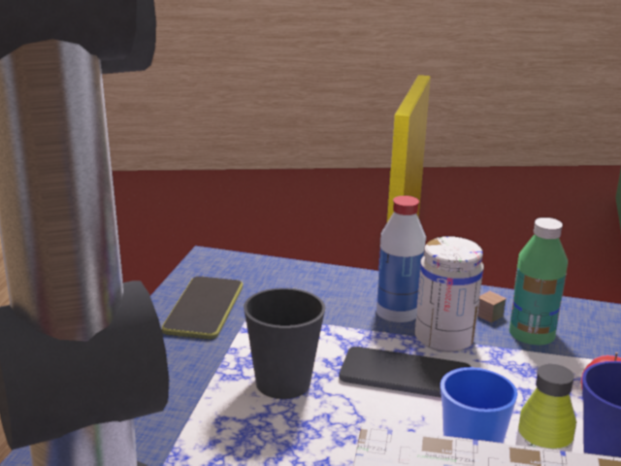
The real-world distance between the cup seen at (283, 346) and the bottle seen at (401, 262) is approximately 22.4cm.
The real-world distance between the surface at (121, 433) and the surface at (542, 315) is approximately 54.9cm.
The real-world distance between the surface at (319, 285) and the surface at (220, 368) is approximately 23.2cm.
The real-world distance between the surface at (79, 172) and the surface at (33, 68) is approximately 7.4cm.
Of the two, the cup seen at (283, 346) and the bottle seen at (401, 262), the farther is the bottle.
